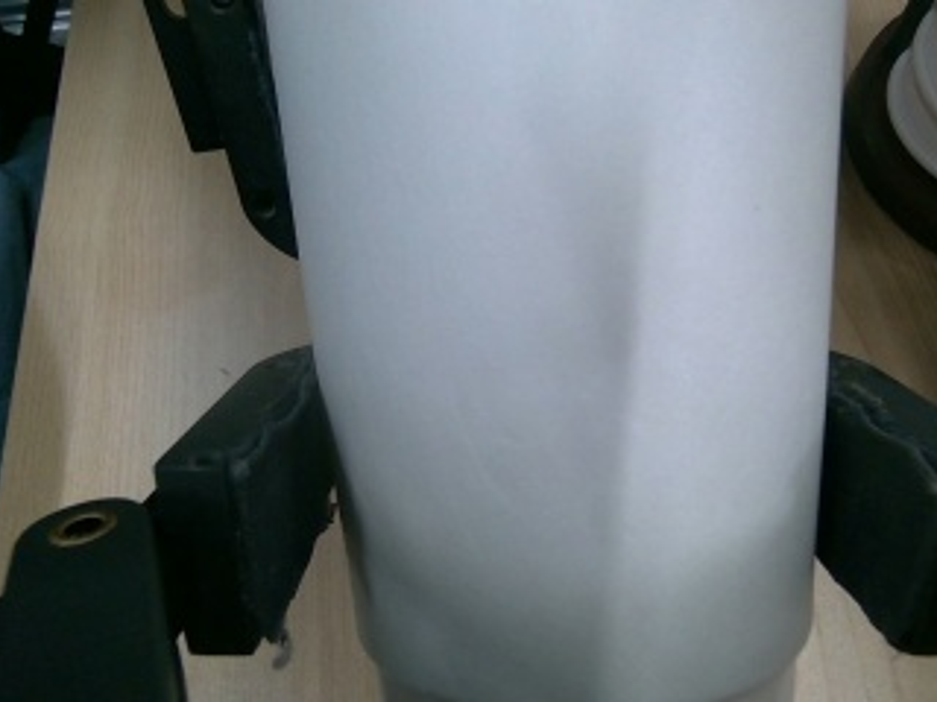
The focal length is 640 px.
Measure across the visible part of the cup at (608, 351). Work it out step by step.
Actual span ≈ 5.9 cm
Edges: (314, 351), (827, 351)
Apparent span = 827 - 314 = 513 px
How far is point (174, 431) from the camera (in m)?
0.178
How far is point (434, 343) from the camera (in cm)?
6.4
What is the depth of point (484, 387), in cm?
6.4
